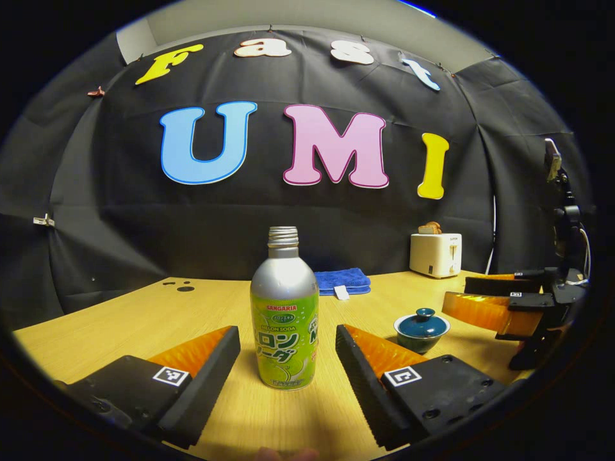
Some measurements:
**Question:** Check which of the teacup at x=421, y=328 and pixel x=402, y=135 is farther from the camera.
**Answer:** pixel x=402, y=135

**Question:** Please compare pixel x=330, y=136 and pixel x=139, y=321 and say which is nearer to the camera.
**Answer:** pixel x=139, y=321

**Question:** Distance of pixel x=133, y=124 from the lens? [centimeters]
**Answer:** 44.1

